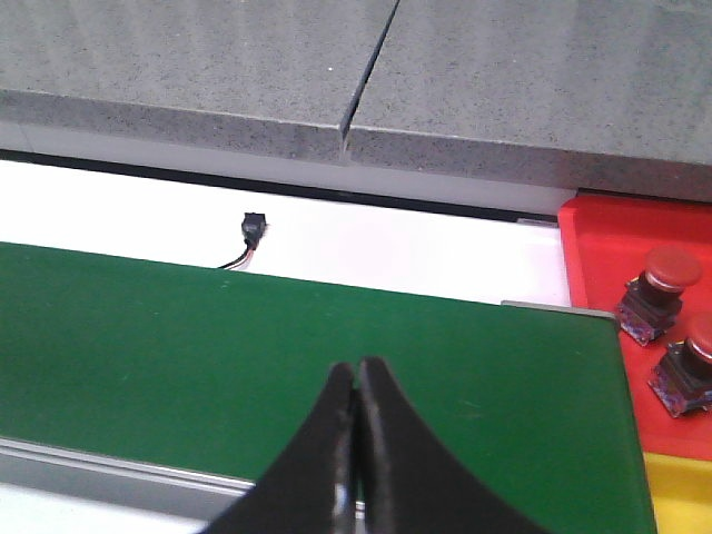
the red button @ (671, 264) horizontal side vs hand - Right
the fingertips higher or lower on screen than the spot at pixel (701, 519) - Higher
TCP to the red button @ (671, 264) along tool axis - 0.272 meters
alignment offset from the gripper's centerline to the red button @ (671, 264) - 0.223 meters right, 0.075 meters down
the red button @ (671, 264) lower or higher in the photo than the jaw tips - Higher
